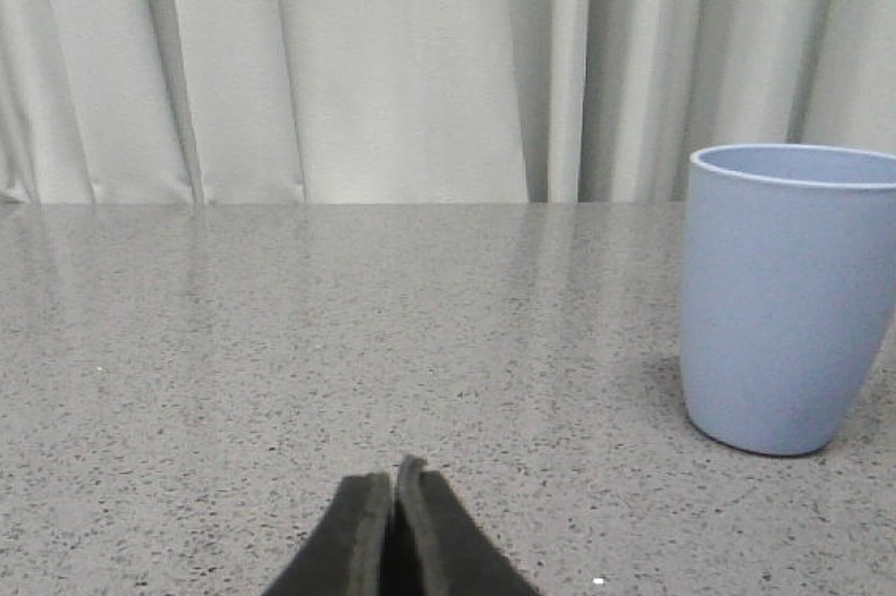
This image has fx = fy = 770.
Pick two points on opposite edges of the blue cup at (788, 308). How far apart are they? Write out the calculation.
Actual span ≈ 12.1 cm
Edges: (788, 144), (788, 454)
Span in the image = 454 − 144 = 310 px
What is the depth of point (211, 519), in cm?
25.9
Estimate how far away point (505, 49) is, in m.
0.63
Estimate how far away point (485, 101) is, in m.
0.64
